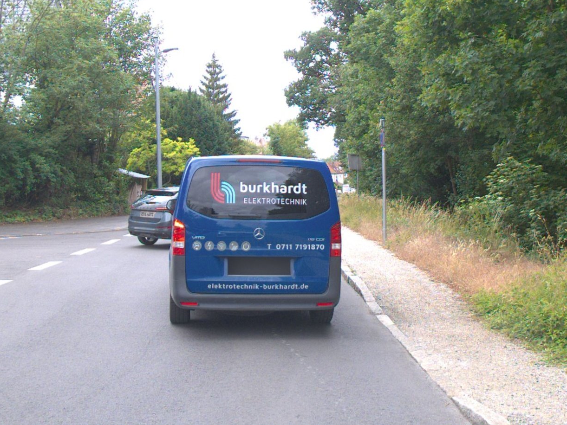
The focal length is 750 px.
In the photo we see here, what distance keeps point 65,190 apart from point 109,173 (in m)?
3.16

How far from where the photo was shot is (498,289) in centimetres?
987

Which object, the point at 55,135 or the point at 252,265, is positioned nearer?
the point at 252,265

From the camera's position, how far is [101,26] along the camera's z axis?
30.3 m

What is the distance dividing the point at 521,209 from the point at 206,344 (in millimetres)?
13651

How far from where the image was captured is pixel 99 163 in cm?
3698

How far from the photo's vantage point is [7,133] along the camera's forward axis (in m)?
26.7

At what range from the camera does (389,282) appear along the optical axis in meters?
11.4

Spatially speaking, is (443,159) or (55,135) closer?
(443,159)

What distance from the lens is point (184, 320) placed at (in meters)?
8.30

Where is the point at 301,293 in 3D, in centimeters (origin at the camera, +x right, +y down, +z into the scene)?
(18, 79, 767)

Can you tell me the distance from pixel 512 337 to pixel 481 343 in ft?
1.39

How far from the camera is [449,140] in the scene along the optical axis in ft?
73.3

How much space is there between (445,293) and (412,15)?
261 inches

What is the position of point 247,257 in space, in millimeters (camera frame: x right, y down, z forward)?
(-364, 438, 7641)

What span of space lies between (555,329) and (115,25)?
95.7 feet

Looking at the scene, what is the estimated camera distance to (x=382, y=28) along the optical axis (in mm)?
25214

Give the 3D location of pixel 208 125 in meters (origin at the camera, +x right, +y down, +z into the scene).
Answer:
(-5.87, -6.53, 58.68)

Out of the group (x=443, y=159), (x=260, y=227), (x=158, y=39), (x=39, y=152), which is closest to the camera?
(x=260, y=227)

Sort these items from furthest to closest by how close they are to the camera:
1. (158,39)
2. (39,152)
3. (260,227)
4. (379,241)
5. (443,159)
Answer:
(158,39) > (39,152) > (443,159) > (379,241) > (260,227)

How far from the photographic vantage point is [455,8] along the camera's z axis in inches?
500

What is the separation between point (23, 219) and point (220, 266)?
21505 mm

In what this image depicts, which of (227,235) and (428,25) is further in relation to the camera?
(428,25)
